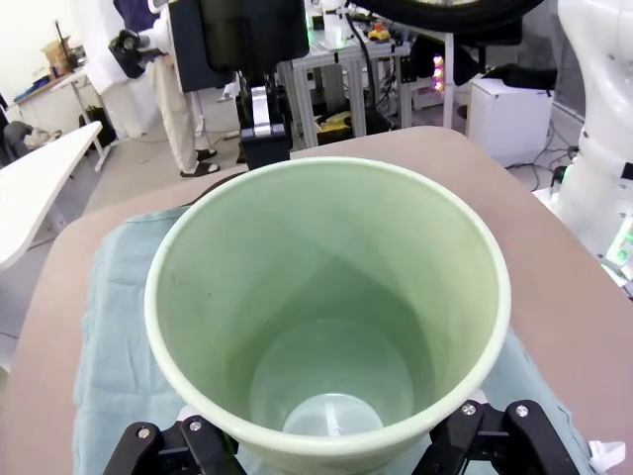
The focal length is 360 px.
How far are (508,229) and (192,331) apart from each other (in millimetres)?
315

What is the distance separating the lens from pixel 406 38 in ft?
5.26

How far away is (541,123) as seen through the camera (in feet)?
5.66

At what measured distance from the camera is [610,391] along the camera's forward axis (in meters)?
0.18

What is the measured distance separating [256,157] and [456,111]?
2.80m

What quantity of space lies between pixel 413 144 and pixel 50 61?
3879 mm

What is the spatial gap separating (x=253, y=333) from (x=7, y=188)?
0.95m

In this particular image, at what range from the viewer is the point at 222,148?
252.0 cm

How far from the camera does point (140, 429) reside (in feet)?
0.28

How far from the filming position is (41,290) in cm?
34.1

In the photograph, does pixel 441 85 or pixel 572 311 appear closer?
pixel 572 311

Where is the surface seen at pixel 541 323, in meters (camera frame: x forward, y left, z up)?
(0.238, -0.176, -0.062)

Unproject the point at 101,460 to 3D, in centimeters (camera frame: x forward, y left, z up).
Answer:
(17.8, 14.3, -14.5)

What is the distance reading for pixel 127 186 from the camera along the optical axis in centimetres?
237.6

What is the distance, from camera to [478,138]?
1859 millimetres

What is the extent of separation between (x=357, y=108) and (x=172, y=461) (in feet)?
6.36

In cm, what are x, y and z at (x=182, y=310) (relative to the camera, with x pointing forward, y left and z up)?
(10.0, 3.9, -1.9)

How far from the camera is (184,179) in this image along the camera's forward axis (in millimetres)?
2285

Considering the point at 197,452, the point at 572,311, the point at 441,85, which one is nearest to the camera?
the point at 197,452

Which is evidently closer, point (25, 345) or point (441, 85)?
point (25, 345)

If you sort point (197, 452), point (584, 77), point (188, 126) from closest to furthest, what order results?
point (197, 452), point (584, 77), point (188, 126)

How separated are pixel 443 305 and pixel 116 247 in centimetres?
33.1

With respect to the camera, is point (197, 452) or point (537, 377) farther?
point (537, 377)
